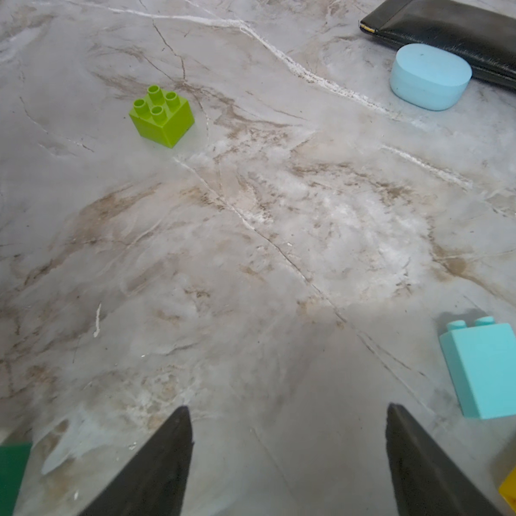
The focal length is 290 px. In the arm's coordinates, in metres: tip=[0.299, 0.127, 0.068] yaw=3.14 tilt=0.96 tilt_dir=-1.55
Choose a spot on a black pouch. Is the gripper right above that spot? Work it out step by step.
Black pouch: at (477, 44)
Where the gripper would land: (296, 422)
Gap right in the picture ≈ 0.148 m
Gap up in the picture ≈ 0.252 m
Picture right, in the arm's axes = (cos(yaw), sin(yaw)) = (cos(3.14), sin(3.14)) = (-1.000, 0.002)
Picture up, in the arm's axes = (-sin(yaw), cos(yaw)) = (-0.002, -1.000)
Move = gap right · picture right + gap up · picture up = 0.148 · (-1.000, 0.002) + 0.252 · (-0.002, -1.000) = (-0.149, -0.252) m
New position = tip + move = (0.299, 0.127) + (-0.149, -0.252) = (0.150, -0.125) m
Length of the move = √((-0.149)² + (-0.252)²) = 0.293 m
Lined up (within 0.02 m)? 0.293 ≥ 0.02, so no
